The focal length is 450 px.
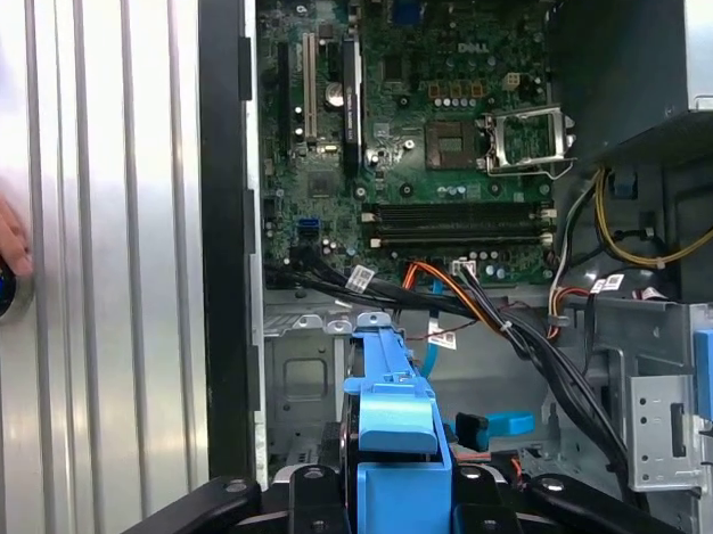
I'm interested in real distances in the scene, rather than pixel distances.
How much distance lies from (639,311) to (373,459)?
244 mm

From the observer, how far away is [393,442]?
105 millimetres

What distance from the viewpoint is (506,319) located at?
1.081 feet

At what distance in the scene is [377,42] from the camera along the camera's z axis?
1.263ft

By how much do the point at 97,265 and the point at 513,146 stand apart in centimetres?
37.1

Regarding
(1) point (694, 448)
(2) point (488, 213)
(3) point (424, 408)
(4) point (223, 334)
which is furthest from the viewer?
(2) point (488, 213)

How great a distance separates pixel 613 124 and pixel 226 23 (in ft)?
0.855

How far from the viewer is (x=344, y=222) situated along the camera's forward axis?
376 mm

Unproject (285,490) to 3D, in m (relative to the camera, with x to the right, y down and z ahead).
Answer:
(-0.018, 0.056, 0.112)

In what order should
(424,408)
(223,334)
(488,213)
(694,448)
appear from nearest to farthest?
(424,408) < (223,334) < (694,448) < (488,213)

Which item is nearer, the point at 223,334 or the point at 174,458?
the point at 223,334

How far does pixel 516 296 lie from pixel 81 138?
0.401 m

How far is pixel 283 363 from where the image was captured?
1.268 ft

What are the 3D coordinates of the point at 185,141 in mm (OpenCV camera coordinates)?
(-150, -110, 395)

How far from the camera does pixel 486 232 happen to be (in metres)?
0.372

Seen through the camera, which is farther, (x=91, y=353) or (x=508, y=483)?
(x=91, y=353)

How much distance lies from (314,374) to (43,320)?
0.237 metres

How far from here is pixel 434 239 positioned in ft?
1.203

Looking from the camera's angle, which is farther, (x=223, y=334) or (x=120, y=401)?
(x=120, y=401)

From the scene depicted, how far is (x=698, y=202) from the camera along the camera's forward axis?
36.9cm

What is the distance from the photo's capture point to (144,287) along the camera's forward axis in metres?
0.388

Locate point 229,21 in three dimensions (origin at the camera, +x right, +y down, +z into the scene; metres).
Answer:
(-0.062, -0.120, 0.218)

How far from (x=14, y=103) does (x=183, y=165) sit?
6.04 inches
